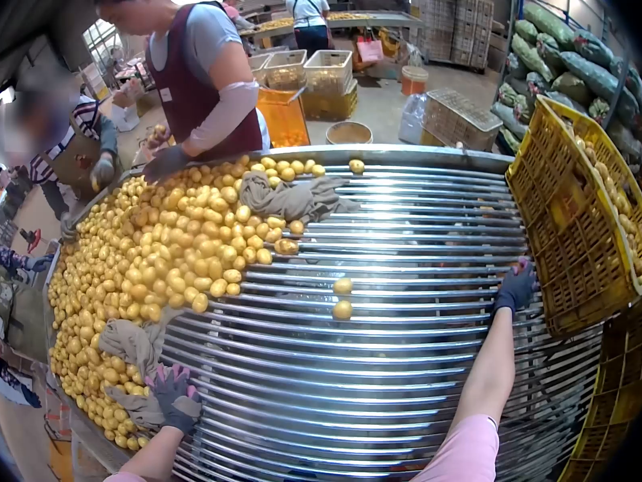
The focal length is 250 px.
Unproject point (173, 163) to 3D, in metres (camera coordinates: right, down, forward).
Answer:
(-0.428, -0.226, 0.606)

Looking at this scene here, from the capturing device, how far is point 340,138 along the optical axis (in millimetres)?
1515

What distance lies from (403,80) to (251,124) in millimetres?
2452

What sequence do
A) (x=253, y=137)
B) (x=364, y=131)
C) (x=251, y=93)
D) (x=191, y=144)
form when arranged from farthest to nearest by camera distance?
(x=364, y=131), (x=253, y=137), (x=191, y=144), (x=251, y=93)

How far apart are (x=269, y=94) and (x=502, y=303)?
1.563 metres

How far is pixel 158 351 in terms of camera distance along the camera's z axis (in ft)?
1.553

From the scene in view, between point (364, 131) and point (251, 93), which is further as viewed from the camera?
point (364, 131)

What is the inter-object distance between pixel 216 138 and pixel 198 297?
424 millimetres

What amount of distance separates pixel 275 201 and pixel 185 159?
32.6 cm

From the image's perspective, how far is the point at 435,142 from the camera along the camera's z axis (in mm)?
1674

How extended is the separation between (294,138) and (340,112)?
0.795 meters

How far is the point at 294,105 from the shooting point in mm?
1215

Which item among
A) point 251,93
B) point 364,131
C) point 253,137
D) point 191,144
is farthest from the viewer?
point 364,131

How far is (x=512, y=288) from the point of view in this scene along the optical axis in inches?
16.04

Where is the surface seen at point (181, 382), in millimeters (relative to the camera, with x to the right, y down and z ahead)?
(-298, 314, 413)

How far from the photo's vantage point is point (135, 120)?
100.04 inches

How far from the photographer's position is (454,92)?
1.385 metres

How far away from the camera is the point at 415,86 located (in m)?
2.201

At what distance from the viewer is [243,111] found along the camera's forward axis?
1.854 feet

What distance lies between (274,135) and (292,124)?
18.8 centimetres

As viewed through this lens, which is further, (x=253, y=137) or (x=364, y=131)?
(x=364, y=131)

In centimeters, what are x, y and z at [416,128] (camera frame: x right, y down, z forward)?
(78.8, -90.4, 176.0)
